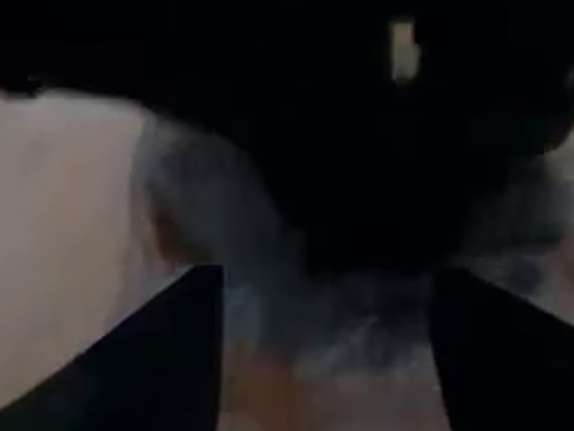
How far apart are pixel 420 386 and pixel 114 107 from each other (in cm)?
22.2

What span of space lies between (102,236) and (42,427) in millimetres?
257

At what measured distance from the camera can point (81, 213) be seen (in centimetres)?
32.6

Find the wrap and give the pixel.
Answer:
(319, 314)

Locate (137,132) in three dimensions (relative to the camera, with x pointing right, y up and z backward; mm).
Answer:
(-74, 41, -361)

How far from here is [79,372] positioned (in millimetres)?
72

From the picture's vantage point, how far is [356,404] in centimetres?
23.5

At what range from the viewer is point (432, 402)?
0.23 metres

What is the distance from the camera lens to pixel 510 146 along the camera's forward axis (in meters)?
0.14

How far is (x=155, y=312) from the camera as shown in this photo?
89 millimetres

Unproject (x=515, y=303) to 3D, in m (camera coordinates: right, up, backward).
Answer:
(0.028, -0.011, -0.093)

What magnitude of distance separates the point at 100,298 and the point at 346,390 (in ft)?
0.35

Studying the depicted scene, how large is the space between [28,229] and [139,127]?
0.07 meters

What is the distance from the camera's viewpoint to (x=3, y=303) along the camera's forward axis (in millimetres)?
296

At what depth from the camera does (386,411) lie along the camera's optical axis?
0.761 ft
